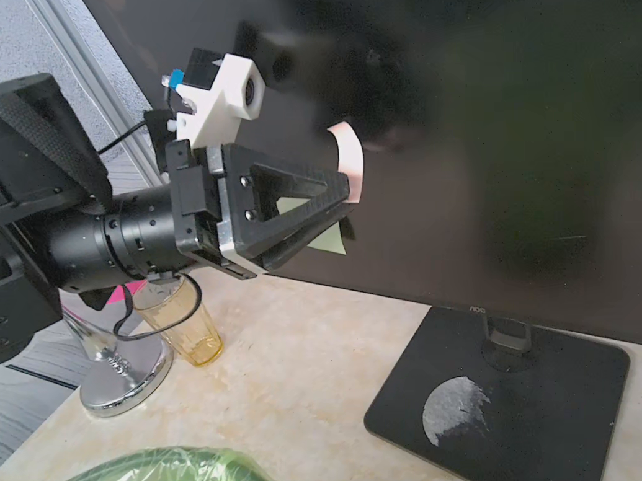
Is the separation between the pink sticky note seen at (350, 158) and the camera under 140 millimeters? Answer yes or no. no
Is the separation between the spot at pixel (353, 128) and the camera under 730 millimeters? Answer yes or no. yes
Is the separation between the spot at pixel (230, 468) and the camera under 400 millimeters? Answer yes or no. yes
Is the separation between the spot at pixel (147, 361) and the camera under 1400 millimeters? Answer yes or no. yes
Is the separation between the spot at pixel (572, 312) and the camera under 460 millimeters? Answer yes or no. yes
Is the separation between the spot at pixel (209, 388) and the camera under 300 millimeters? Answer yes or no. no
